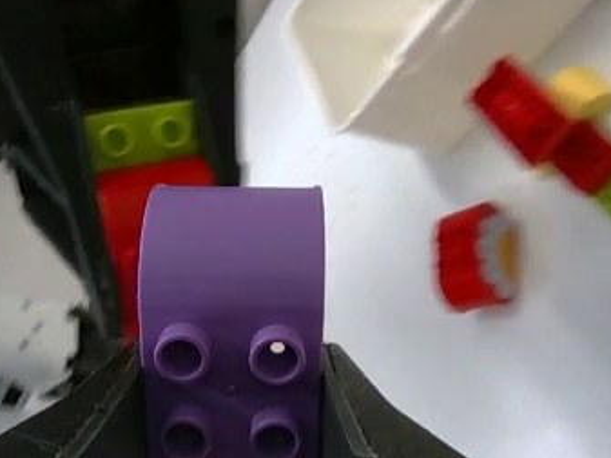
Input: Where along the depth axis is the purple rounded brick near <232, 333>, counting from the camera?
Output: The depth is 12.0 centimeters.
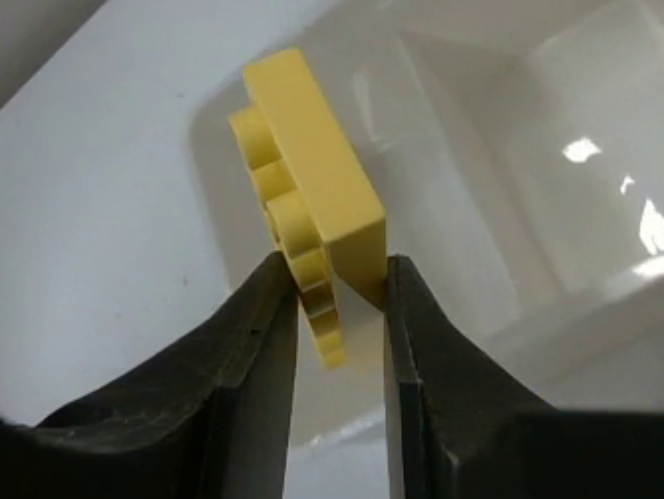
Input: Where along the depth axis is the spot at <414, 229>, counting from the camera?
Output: The depth is 33.8 centimeters.
